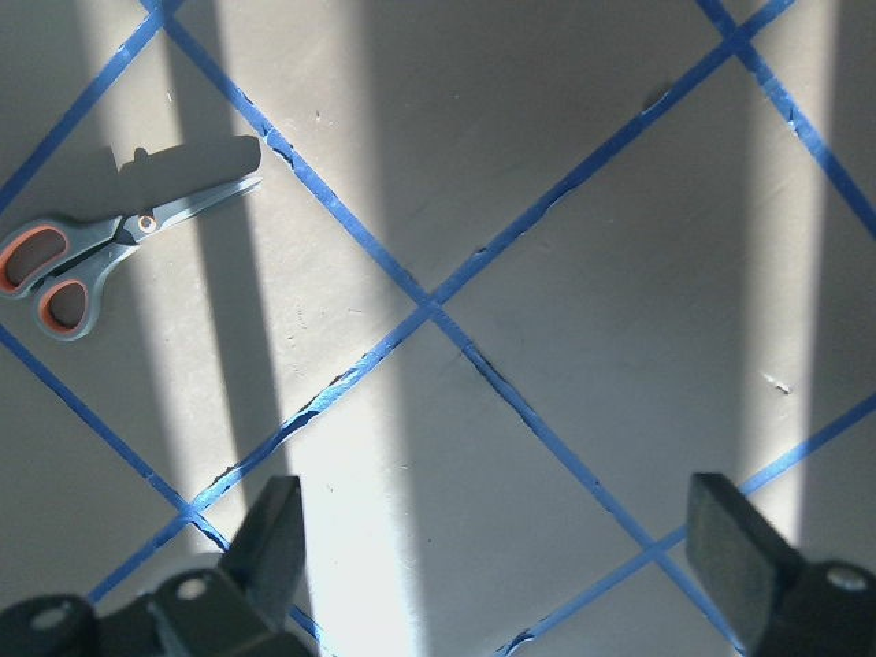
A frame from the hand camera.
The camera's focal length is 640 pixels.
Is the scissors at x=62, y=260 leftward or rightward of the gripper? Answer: left
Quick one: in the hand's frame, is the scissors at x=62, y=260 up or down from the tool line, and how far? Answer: up: 1.1in
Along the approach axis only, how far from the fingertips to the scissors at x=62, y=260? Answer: 10.0in
